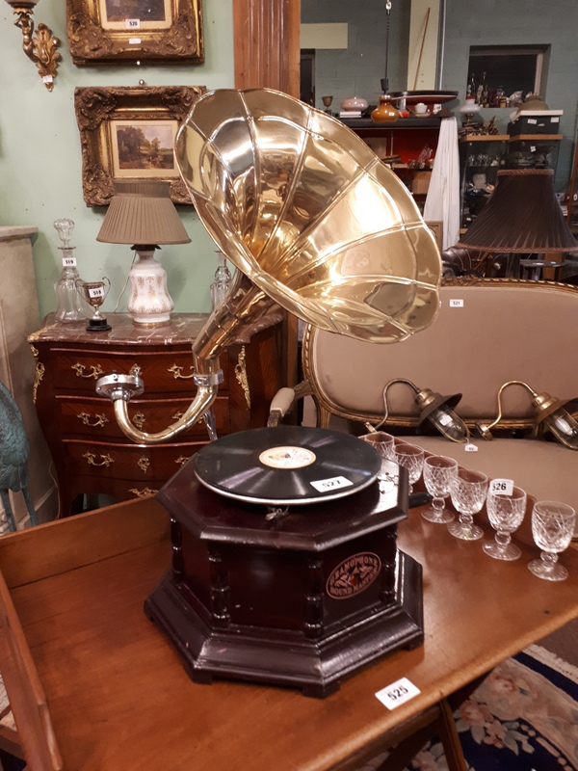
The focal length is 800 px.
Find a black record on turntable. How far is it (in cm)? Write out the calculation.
Pixel: (286, 465)
Edge pixels: (196, 466), (380, 465)
Apparent span = sqrt((380 - 196)^2 + (466 - 465)^2) = 184 px
Physical span ≈ 25.4 cm
Depth = focal length * physical span / apparent span = 800 * 25.4 / 184 = 110.4 cm
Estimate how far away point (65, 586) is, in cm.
120.9
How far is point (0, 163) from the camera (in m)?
2.186
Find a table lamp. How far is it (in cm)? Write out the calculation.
Pixel: (146, 235)
Edge pixels: (139, 181), (154, 326)
Apparent span = sqrt((154 - 139)^2 + (326 - 181)^2) = 146 px
Physical span ≈ 35.3 cm
Depth = focal length * physical span / apparent span = 800 * 35.3 / 146 = 193.4 cm
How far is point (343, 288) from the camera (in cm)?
123.2
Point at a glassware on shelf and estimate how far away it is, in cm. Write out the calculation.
Pixel: (67, 279)
Edge pixels: (64, 218), (69, 321)
Apparent span = sqrt((69 - 64)^2 + (321 - 218)^2) = 103 px
Physical span ≈ 27.7 cm
Depth = focal length * physical span / apparent span = 800 * 27.7 / 103 = 215.1 cm
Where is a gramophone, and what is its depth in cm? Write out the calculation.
Pixel: (289, 484)
Edge pixels: (284, 681), (299, 103)
Apparent span = sqrt((299 - 284)^2 + (681 - 103)^2) = 578 px
Physical span ≈ 79.5 cm
Depth = focal length * physical span / apparent span = 800 * 79.5 / 578 = 110.0 cm
